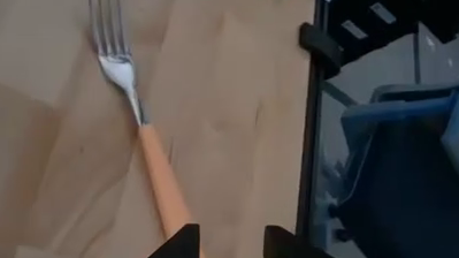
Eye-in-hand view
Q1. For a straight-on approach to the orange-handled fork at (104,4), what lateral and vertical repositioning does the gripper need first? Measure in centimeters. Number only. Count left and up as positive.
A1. +7.6, +8.1

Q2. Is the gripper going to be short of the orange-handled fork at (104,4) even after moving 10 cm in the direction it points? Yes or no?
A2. yes

